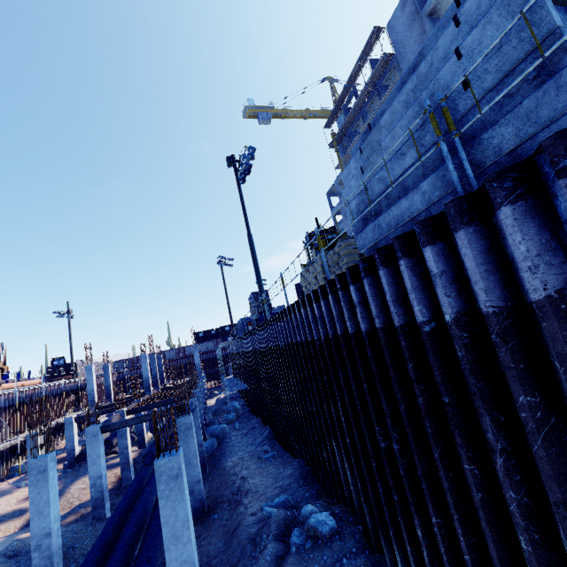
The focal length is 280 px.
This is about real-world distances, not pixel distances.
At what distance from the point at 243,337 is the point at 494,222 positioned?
20.7 m

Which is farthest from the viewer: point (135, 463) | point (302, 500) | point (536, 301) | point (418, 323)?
point (135, 463)

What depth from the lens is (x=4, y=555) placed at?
11484 millimetres

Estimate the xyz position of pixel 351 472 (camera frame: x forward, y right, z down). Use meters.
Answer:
(6.91, 1.65, 4.61)

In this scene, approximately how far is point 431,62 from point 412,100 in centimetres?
48

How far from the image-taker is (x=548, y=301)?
7.90 feet

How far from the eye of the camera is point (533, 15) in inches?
108

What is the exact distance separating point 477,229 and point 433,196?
1.35 metres

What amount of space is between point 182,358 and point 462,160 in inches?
2410

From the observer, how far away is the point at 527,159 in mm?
2506

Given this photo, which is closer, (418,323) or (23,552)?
(418,323)

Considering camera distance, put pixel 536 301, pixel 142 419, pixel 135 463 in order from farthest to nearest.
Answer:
pixel 135 463 → pixel 142 419 → pixel 536 301

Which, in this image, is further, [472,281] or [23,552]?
[23,552]

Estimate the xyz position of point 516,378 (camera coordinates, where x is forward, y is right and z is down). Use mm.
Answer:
(2764, 2267, 928)

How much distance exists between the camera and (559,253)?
2.39 meters

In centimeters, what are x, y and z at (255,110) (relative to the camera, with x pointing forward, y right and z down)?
(6044, -595, -3692)

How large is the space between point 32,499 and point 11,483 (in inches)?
689

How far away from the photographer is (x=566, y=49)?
257cm

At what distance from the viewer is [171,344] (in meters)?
70.5

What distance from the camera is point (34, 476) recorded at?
10023 mm

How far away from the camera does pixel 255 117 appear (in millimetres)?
62062

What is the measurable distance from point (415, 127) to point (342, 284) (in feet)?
9.71

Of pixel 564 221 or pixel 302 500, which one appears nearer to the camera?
pixel 564 221
